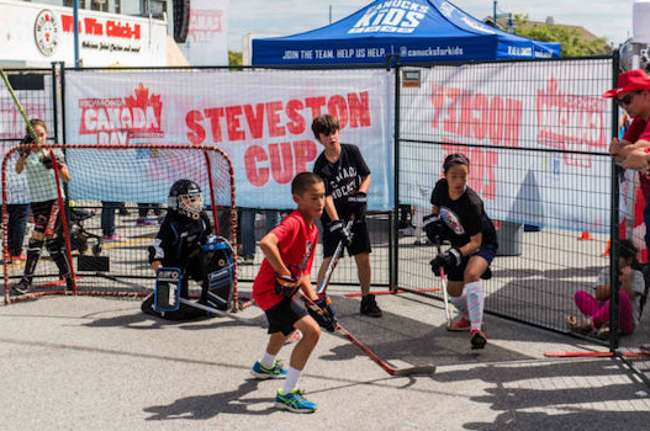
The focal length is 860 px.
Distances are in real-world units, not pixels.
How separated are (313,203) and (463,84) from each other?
126 inches

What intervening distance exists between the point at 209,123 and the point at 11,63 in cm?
1988

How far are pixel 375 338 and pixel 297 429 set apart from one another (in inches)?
89.4

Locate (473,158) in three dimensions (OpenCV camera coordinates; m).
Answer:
(1.43, -0.56, 8.26)

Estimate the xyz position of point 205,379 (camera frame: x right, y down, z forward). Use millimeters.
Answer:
(-887, 1221, 6375)

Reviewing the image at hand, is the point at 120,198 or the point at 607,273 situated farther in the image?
the point at 120,198

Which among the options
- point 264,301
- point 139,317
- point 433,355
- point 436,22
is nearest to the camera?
point 264,301

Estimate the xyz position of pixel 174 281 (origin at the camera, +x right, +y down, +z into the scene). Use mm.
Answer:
(-1417, 622, 8111)

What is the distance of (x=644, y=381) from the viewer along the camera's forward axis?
6.19 meters

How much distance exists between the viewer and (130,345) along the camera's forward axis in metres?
7.33

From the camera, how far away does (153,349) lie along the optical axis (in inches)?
284

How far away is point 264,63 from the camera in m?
15.4

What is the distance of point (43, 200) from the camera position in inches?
367

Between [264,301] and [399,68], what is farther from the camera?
[399,68]

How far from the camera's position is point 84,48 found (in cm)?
3248

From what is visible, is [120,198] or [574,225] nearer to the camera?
[574,225]

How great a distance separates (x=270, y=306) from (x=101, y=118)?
5083 mm

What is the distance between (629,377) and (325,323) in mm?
2309

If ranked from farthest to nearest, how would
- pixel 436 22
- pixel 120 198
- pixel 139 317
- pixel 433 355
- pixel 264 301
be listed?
pixel 436 22 > pixel 120 198 > pixel 139 317 > pixel 433 355 > pixel 264 301

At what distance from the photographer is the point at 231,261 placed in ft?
27.5

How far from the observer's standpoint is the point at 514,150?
7.75 meters

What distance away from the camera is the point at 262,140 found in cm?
964

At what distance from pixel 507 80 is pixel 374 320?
101 inches
